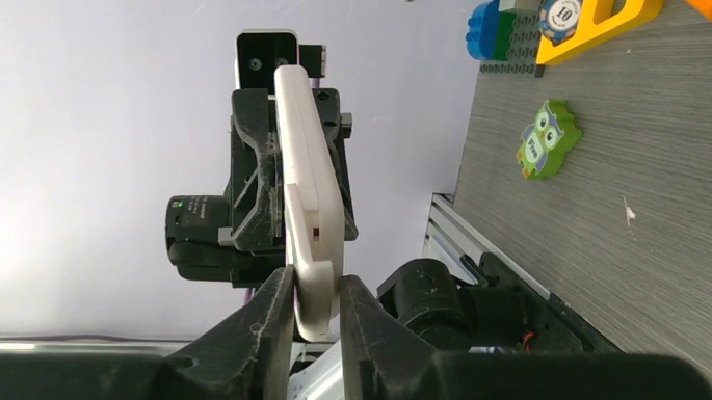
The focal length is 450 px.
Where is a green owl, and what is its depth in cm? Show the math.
Position in the image: (551, 136)
Edge pixels: (523, 176), (568, 111)
Span in pixels = sqrt((568 - 523)^2 + (176 - 111)^2) = 79 px
Actual span ≈ 7.2 cm
Depth = focal length * actual span / span in pixels = 450 * 7.2 / 79 = 41.0 cm
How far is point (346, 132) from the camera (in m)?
0.295
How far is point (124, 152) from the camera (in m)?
0.669
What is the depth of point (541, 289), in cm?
44.5
